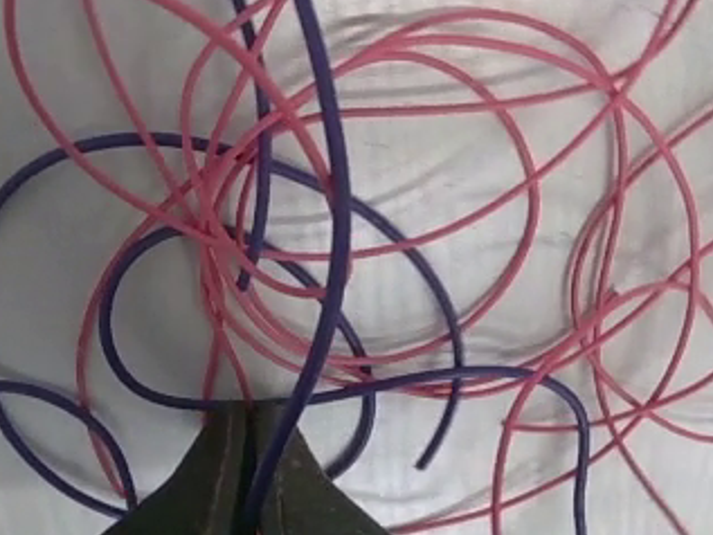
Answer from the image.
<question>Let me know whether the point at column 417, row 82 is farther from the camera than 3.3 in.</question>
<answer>yep</answer>
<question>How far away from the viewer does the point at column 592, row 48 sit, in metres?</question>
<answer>That's 0.139 m.</answer>
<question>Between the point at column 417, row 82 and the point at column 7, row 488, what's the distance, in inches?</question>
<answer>Approximately 3.8 in.</answer>
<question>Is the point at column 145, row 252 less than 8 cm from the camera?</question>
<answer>nope</answer>
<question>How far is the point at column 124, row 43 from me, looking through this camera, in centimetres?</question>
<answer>12.0 cm from the camera.</answer>
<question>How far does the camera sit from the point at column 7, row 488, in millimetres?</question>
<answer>The point at column 7, row 488 sits about 145 mm away.</answer>
